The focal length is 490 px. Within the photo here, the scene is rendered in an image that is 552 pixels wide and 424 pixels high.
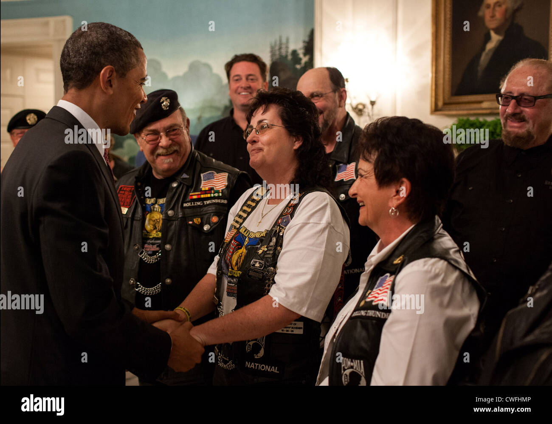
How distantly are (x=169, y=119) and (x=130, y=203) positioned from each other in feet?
1.71

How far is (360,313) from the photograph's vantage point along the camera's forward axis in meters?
1.49

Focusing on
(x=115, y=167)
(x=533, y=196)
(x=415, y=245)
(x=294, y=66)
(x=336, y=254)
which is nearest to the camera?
(x=415, y=245)

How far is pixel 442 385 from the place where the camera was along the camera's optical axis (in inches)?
52.6

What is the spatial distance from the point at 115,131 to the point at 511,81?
84.1 inches

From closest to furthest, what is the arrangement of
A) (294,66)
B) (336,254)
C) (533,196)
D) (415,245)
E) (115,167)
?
(415,245)
(336,254)
(533,196)
(115,167)
(294,66)

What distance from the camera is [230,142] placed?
12.5 ft

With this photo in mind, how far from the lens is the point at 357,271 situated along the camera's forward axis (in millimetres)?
2596

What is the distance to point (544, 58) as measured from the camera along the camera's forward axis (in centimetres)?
499

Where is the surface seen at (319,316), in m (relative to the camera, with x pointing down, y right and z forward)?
(0.40, 0.17, 1.87)

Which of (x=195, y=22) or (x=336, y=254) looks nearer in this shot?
(x=336, y=254)

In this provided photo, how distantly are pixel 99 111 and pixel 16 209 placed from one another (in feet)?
1.52

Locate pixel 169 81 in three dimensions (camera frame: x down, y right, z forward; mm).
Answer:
(-1864, -1525, 6926)

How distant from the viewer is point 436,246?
1.43 metres

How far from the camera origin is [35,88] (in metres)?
8.41

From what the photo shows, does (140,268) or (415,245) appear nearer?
(415,245)

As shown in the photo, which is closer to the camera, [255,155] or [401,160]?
[401,160]

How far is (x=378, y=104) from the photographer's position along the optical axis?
590cm

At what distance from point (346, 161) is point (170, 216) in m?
1.09

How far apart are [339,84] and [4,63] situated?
7.09 metres

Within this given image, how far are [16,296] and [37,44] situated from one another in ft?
24.5

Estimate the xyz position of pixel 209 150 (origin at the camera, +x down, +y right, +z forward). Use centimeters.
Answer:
(-49, -53, 386)

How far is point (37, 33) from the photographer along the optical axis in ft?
24.5
